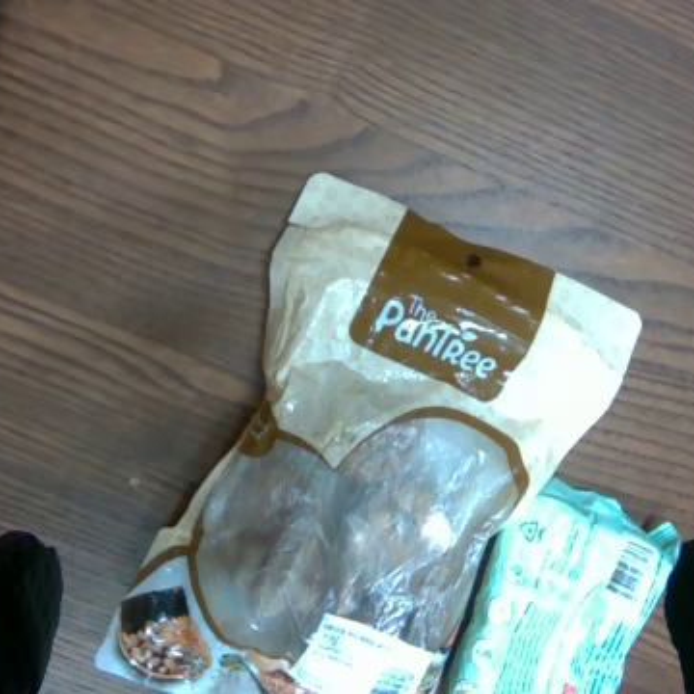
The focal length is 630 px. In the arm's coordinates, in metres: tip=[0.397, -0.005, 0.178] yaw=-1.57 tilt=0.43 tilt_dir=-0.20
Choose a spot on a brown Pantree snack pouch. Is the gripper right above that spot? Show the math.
Brown Pantree snack pouch: pixel (444, 353)
Spot straight below the gripper: (316, 422)
Error right in the picture ~ 0.052 m
Error up in the picture ~ 0.026 m
Picture right, in the arm's axes = (cos(yaw), sin(yaw)) = (cos(-1.57), sin(-1.57)) = (0.001, -1.000)
Picture up, in the arm's axes = (-sin(yaw), cos(yaw)) = (1.000, 0.001)
Move = error right * picture right + error up * picture up = 0.052 * (0.001, -1.000) + 0.026 * (1.000, 0.001) = (0.026, -0.052) m
Target = tip + move = (0.397, -0.005) + (0.026, -0.052) = (0.423, -0.057) m
Length of the move = sqrt(0.026**2 + (-0.052)**2) = 0.058 m
Lined up (within 0.02 m)? 0.058 >= 0.02, so no
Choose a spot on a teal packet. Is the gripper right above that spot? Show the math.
Teal packet: pixel (577, 571)
Spot straight below the gripper: (316, 422)
Error right in the picture ~ 0.114 m
Error up in the picture ~ -0.068 m
Picture right, in the arm's axes = (cos(yaw), sin(yaw)) = (cos(-1.57), sin(-1.57)) = (0.001, -1.000)
Picture up, in the arm's axes = (-sin(yaw), cos(yaw)) = (1.000, 0.001)
Move = error right * picture right + error up * picture up = 0.114 * (0.001, -1.000) + (-0.068) * (1.000, 0.001) = (-0.068, -0.114) m
Target = tip + move = (0.397, -0.005) + (-0.068, -0.114) = (0.329, -0.119) m
Length of the move = sqrt((-0.068)**2 + (-0.114)**2) = 0.133 m
Lined up (within 0.02 m)? 0.133 >= 0.02, so no
